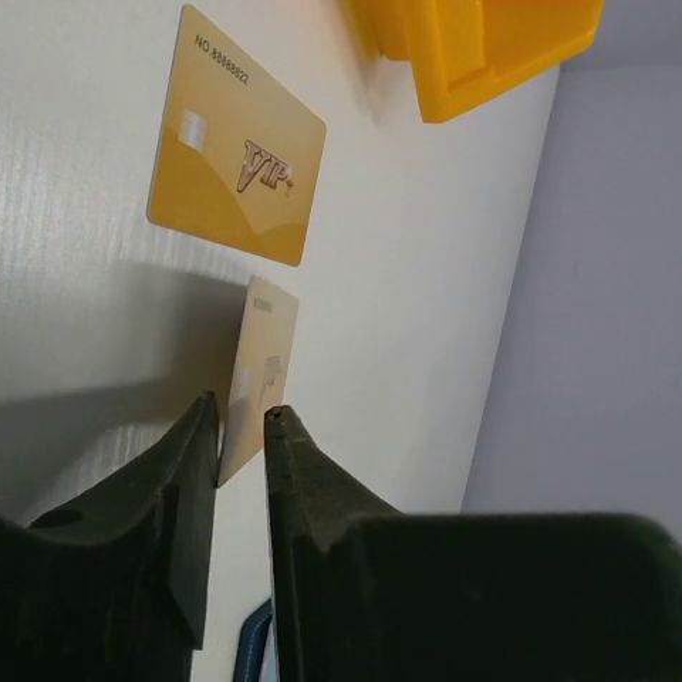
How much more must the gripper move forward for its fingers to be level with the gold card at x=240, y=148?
6.9 cm
